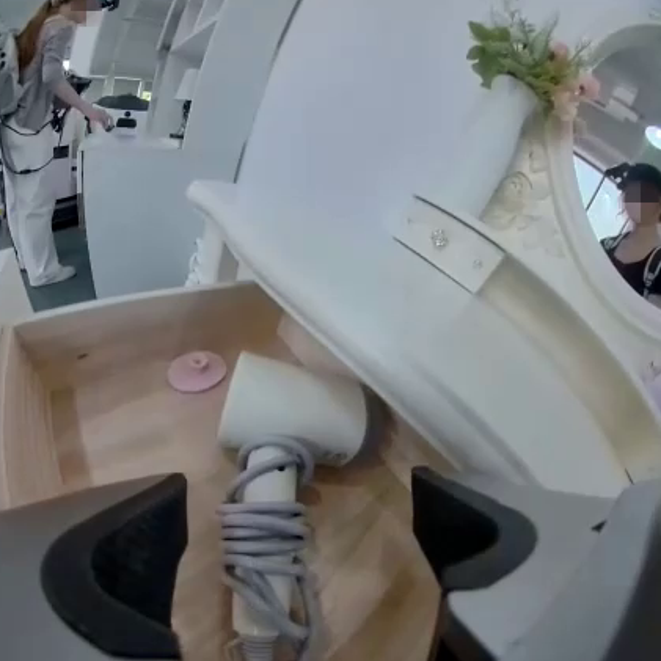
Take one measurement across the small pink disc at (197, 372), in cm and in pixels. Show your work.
Real span ≈ 3.9 cm
Endpoints: (197, 350), (197, 393)
Span in pixels = 393 − 350 = 43 px
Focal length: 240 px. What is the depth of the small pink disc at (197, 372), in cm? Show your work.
Depth = focal length × real span ÷ span in pixels = 240 × 3.9 ÷ 43 = 21.8 cm
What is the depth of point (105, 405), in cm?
15.7
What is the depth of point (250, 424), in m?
0.144
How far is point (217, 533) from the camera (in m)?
0.132
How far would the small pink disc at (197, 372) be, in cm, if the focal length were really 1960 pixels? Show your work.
Depth = focal length × real span ÷ span in pixels = 1960 × 3.9 ÷ 43 = 177.8 cm
